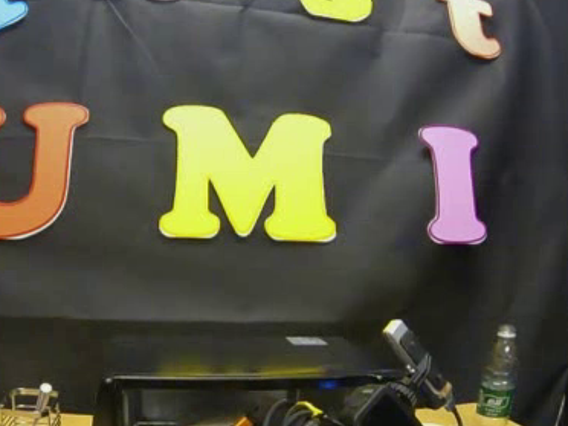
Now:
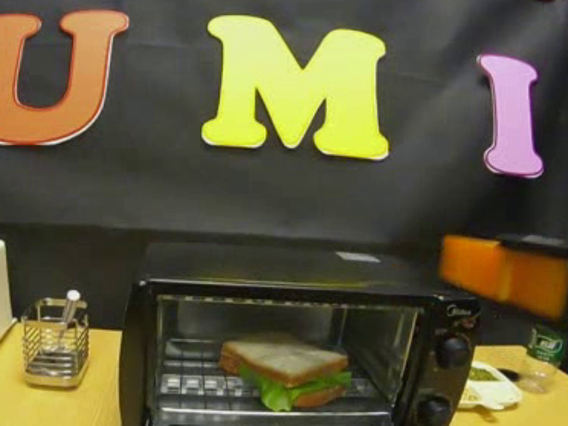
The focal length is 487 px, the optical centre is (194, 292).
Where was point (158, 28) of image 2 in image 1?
[116, 120]
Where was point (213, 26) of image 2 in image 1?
[167, 118]
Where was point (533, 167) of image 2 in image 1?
[476, 233]
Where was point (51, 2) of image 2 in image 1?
[14, 93]
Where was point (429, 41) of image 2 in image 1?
[374, 117]
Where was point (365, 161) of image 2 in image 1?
[314, 243]
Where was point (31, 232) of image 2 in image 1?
[1, 325]
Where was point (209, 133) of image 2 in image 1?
[167, 226]
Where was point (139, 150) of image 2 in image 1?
[101, 243]
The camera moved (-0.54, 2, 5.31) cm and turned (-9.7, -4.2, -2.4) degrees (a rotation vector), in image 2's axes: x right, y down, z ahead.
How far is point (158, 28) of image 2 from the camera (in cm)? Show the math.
Same point in image 1: (116, 120)
Lens distortion: too large to triangulate
Estimated depth ≈ 75.7 cm
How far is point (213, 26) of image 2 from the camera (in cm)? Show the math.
Same point in image 1: (167, 118)
Lens distortion: too large to triangulate
Estimated depth ≈ 76.3 cm
